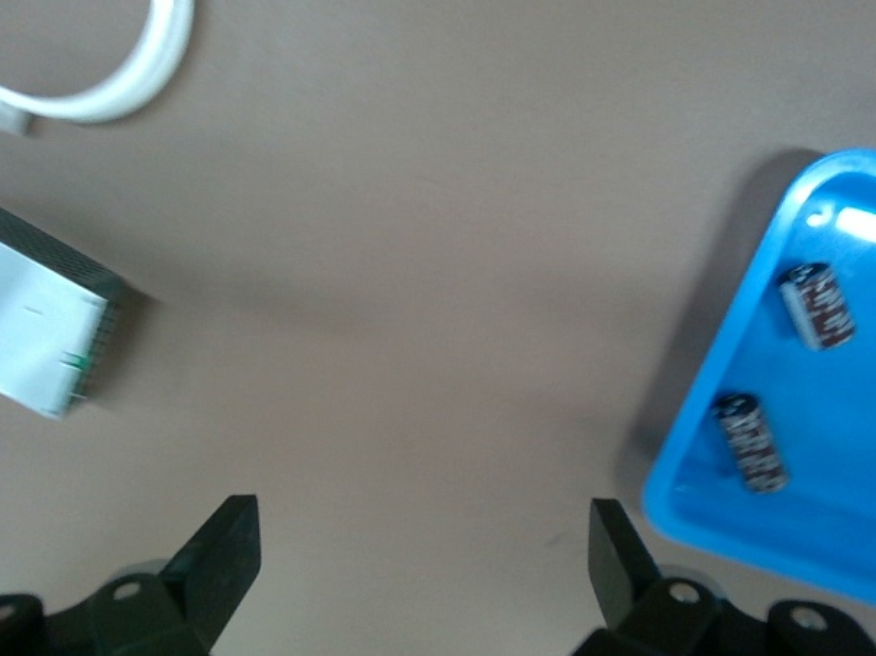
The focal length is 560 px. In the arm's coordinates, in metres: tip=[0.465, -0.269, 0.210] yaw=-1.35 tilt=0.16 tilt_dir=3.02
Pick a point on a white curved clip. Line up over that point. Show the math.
White curved clip: at (154, 60)
Going straight down, the gripper lands at: (461, 332)
Gap right in the picture ≈ -0.177 m
Gap up in the picture ≈ 0.171 m
Picture right, in the arm's axes = (cos(yaw), sin(yaw)) = (cos(-1.35), sin(-1.35)) = (0.219, -0.976)
Picture up, in the arm's axes = (-sin(yaw), cos(yaw)) = (0.976, 0.219)
Move = gap right * picture right + gap up * picture up = -0.177 * (0.219, -0.976) + 0.171 * (0.976, 0.219) = (0.128, 0.210) m
Target = tip + move = (0.465, -0.269) + (0.128, 0.210) = (0.593, -0.059) m
Distance to move = sqrt(0.128^2 + 0.210^2) = 0.246 m
Already lined up (within 0.02 m)? 0.246 >= 0.02, so no
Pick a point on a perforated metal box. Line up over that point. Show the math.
Perforated metal box: at (54, 296)
Going straight down, the gripper lands at: (461, 332)
Gap right in the picture ≈ -0.252 m
Gap up in the picture ≈ 0.034 m
Picture right, in the arm's axes = (cos(yaw), sin(yaw)) = (cos(-1.35), sin(-1.35)) = (0.219, -0.976)
Picture up, in the arm's axes = (-sin(yaw), cos(yaw)) = (0.976, 0.219)
Move = gap right * picture right + gap up * picture up = -0.252 * (0.219, -0.976) + 0.034 * (0.976, 0.219) = (-0.022, 0.253) m
Target = tip + move = (0.465, -0.269) + (-0.022, 0.253) = (0.443, -0.016) m
Distance to move = sqrt((-0.022)^2 + 0.253^2) = 0.254 m
Already lined up (within 0.02 m)? 0.254 >= 0.02, so no
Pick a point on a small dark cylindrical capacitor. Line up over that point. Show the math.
Small dark cylindrical capacitor: at (739, 414)
Going straight down, the gripper lands at: (461, 332)
Gap right in the picture ≈ 0.175 m
Gap up in the picture ≈ -0.046 m
Picture right, in the arm's axes = (cos(yaw), sin(yaw)) = (cos(-1.35), sin(-1.35)) = (0.219, -0.976)
Picture up, in the arm's axes = (-sin(yaw), cos(yaw)) = (0.976, 0.219)
Move = gap right * picture right + gap up * picture up = 0.175 * (0.219, -0.976) + (-0.046) * (0.976, 0.219) = (-0.007, -0.181) m
Target = tip + move = (0.465, -0.269) + (-0.007, -0.181) = (0.458, -0.450) m
Distance to move = sqrt((-0.007)^2 + (-0.181)^2) = 0.181 m
Already lined up (within 0.02 m)? 0.181 >= 0.02, so no
